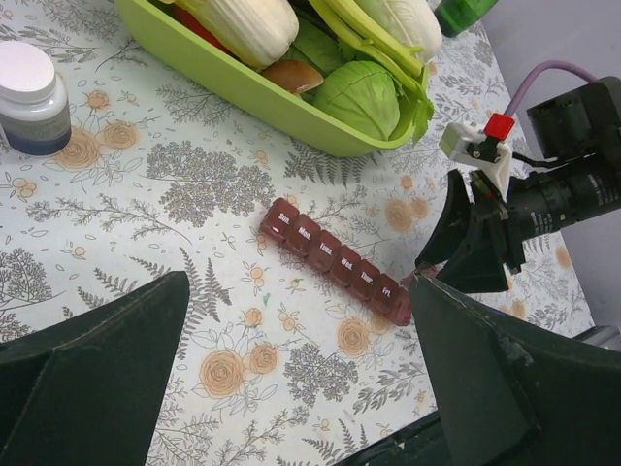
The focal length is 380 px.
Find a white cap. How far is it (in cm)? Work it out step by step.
Pixel: (26, 70)
Opposite edges: (28, 44), (28, 103)
Size in pixels = 103 - 44 = 59 px
Real size ≈ 4.0 cm
Distance from the camera = focal length · real size / size in pixels = 380 · 4.0 / 59 = 25.8 cm
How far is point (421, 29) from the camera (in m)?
0.411
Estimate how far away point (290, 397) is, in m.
0.362
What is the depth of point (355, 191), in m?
0.469
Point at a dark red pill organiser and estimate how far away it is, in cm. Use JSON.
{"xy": [296, 232], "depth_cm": 38.7}
